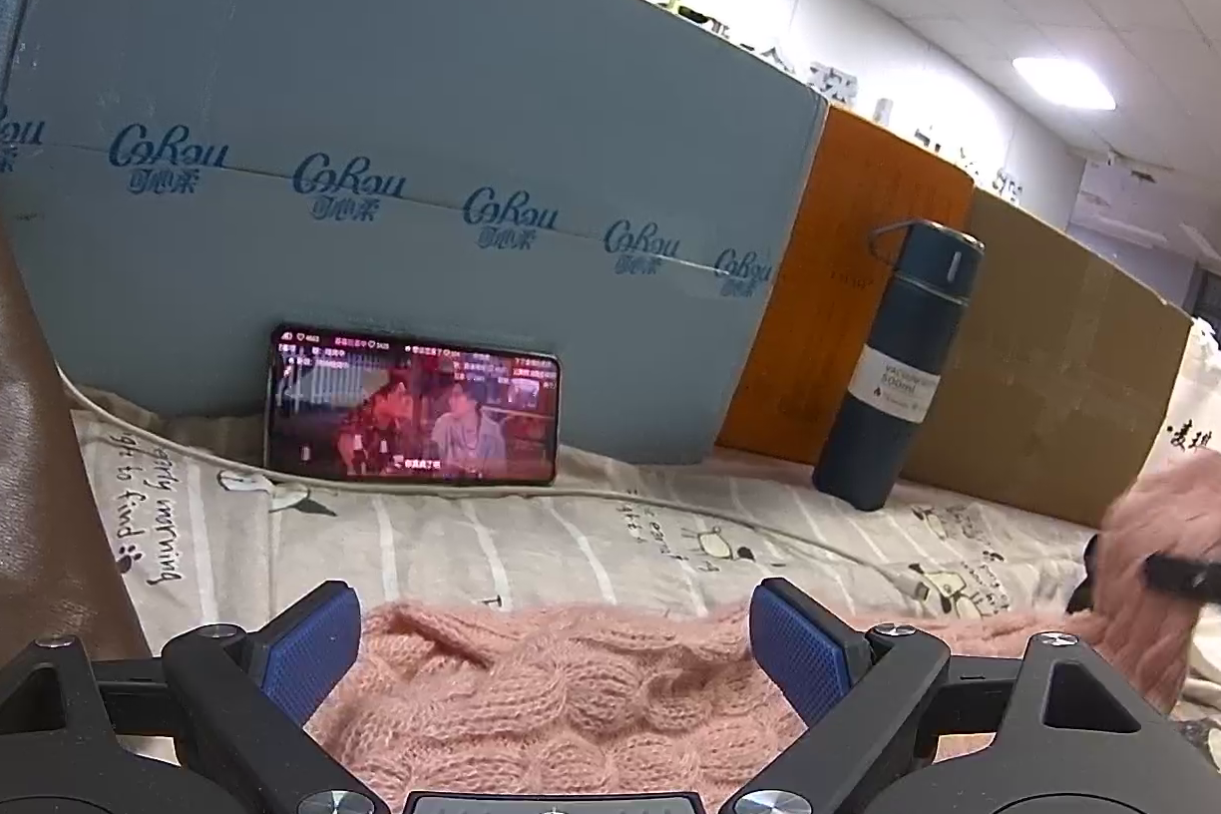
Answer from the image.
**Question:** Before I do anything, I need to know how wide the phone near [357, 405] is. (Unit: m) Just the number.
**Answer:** 0.071

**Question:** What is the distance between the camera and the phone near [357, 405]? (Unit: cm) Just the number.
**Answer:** 35.1

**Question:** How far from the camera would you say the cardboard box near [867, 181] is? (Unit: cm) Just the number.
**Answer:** 52.6

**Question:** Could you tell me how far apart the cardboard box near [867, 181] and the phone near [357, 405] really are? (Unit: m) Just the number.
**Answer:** 0.418

